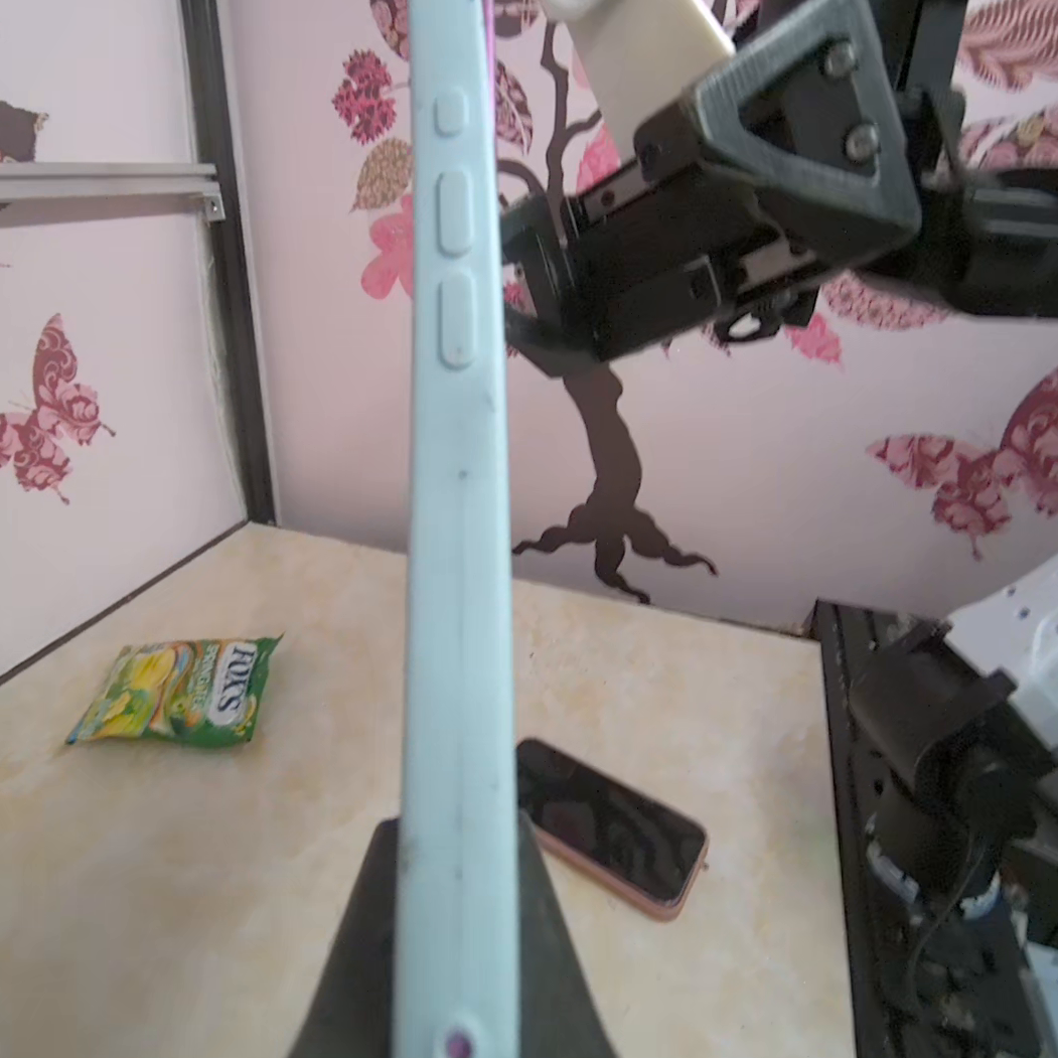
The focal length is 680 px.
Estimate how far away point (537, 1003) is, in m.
0.06
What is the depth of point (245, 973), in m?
0.39
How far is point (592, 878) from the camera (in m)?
0.44
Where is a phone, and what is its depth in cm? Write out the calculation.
Position in the image: (602, 825)
Edge pixels: (578, 867), (622, 784)
Apparent span = √((622 - 578)² + (867 - 784)²) = 94 px
Real span ≈ 6.7 cm
Depth = focal length × real span / apparent span = 680 × 6.7 / 94 = 48.5 cm
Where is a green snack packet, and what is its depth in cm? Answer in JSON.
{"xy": [185, 688], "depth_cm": 58.7}
